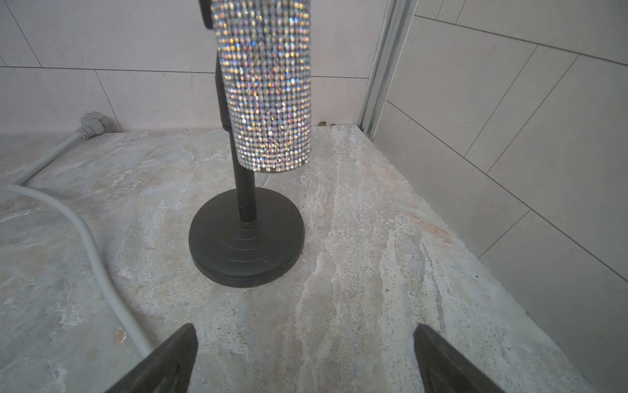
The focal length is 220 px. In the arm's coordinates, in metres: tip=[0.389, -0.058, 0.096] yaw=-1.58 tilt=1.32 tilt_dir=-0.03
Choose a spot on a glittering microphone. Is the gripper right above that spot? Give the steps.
Glittering microphone: pixel (269, 85)
Spot straight below the gripper: (297, 385)
Gap right in the picture ≈ -0.021 m
Gap up in the picture ≈ 0.054 m
Picture right, in the arm's axes = (cos(yaw), sin(yaw)) = (cos(-1.58), sin(-1.58)) = (-0.009, -1.000)
Picture up, in the arm's axes = (-sin(yaw), cos(yaw)) = (1.000, -0.009)
Move = gap right × picture right + gap up × picture up = -0.021 × (-0.009, -1.000) + 0.054 × (1.000, -0.009) = (0.054, 0.021) m
Target = tip + move = (0.389, -0.058) + (0.054, 0.021) = (0.443, -0.037) m
Length of the move = √(0.054² + 0.021²) = 0.058 m
Lined up (within 0.02 m)? 0.058 ≥ 0.02, so no
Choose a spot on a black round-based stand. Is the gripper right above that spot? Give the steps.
Black round-based stand: pixel (246, 238)
Spot straight below the gripper: (297, 385)
Gap right in the picture ≈ -0.053 m
Gap up in the picture ≈ 0.097 m
Picture right, in the arm's axes = (cos(yaw), sin(yaw)) = (cos(-1.58), sin(-1.58)) = (-0.009, -1.000)
Picture up, in the arm's axes = (-sin(yaw), cos(yaw)) = (1.000, -0.009)
Move = gap right × picture right + gap up × picture up = -0.053 × (-0.009, -1.000) + 0.097 × (1.000, -0.009) = (0.097, 0.052) m
Target = tip + move = (0.389, -0.058) + (0.097, 0.052) = (0.486, -0.006) m
Length of the move = √(0.097² + 0.052²) = 0.110 m
Lined up (within 0.02 m)? 0.110 ≥ 0.02, so no
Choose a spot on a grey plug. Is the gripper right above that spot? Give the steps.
Grey plug: pixel (94, 123)
Spot straight below the gripper: (297, 385)
Gap right in the picture ≈ -0.316 m
Gap up in the picture ≈ 0.280 m
Picture right, in the arm's axes = (cos(yaw), sin(yaw)) = (cos(-1.58), sin(-1.58)) = (-0.009, -1.000)
Picture up, in the arm's axes = (-sin(yaw), cos(yaw)) = (1.000, -0.009)
Move = gap right × picture right + gap up × picture up = -0.316 × (-0.009, -1.000) + 0.280 × (1.000, -0.009) = (0.283, 0.313) m
Target = tip + move = (0.389, -0.058) + (0.283, 0.313) = (0.672, 0.255) m
Length of the move = √(0.283² + 0.313²) = 0.422 m
Lined up (within 0.02 m)? 0.422 ≥ 0.02, so no
